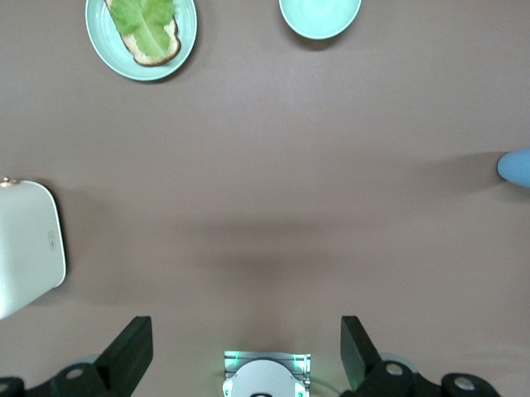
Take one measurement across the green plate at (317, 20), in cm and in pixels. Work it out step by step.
True size ≈ 11.0 cm
Edges: (286, 19), (352, 19)
Size in pixels = 352 - 286 = 66 px
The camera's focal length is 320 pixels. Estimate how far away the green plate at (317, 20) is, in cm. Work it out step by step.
Depth = focal length · true size / size in pixels = 320 · 11.0 / 66 = 53.3 cm
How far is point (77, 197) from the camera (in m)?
0.659
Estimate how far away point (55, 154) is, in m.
0.641
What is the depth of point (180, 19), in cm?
57.3
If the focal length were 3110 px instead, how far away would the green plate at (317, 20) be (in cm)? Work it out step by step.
Depth = focal length · true size / size in pixels = 3110 · 11.0 / 66 = 518.3 cm
